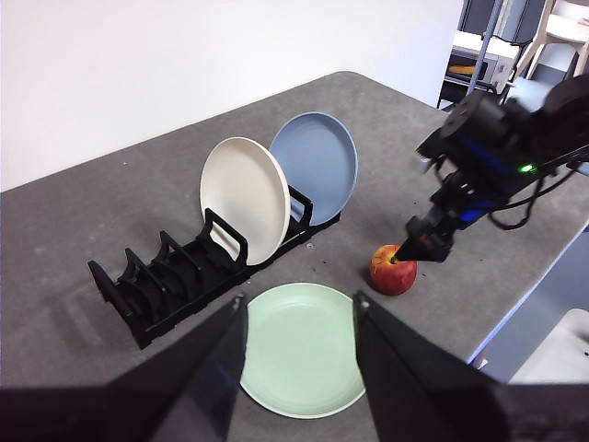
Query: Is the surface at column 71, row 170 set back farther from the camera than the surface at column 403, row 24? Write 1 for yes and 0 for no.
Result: 0
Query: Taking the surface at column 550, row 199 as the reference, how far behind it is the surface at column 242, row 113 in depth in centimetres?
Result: 21 centimetres
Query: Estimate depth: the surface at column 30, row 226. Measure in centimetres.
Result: 73 centimetres
